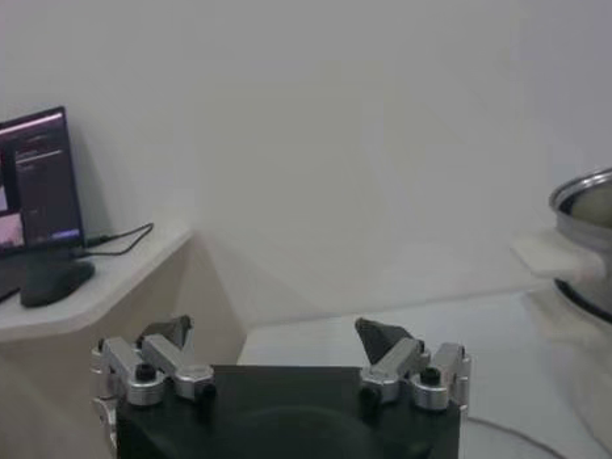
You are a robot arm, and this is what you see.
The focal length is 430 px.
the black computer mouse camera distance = 0.515 m
